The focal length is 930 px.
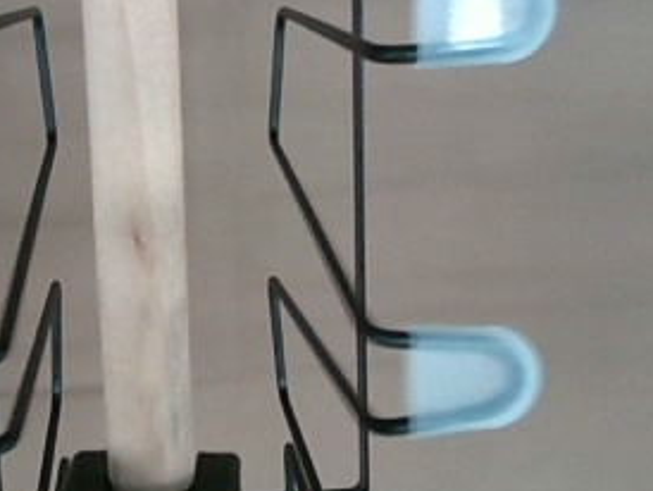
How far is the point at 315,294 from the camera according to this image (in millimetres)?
466

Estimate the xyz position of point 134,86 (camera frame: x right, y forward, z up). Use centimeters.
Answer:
(-2.7, 12.7, 2.2)

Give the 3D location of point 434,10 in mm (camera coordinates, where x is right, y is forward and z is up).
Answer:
(18, 159, 40)

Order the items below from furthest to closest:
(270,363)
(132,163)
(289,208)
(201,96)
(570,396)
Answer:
(570,396) > (270,363) > (289,208) > (201,96) > (132,163)

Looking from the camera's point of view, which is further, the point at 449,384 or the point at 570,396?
the point at 570,396

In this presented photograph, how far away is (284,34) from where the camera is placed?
40.9 centimetres

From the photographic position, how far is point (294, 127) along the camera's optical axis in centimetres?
42.8

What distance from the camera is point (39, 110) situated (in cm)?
40.5

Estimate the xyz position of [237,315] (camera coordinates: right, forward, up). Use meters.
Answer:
(-0.045, 0.465, -0.035)

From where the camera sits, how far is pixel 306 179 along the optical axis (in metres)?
0.440

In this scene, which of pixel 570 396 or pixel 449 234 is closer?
pixel 449 234

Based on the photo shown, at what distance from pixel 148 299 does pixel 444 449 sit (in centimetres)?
40.5

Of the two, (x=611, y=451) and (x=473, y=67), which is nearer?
(x=473, y=67)

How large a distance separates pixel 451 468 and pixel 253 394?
12.0 cm

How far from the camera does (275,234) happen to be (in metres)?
0.450

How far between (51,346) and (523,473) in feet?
0.869

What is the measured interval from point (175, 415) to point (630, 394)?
42.4 cm

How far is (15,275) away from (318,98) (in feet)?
0.539

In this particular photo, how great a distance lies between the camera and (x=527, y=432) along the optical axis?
1.714 feet

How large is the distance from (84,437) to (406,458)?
0.172 m

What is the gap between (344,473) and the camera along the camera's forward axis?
0.514m

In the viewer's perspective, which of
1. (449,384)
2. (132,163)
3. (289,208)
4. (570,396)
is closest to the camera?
(132,163)

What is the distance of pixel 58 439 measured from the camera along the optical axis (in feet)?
1.562
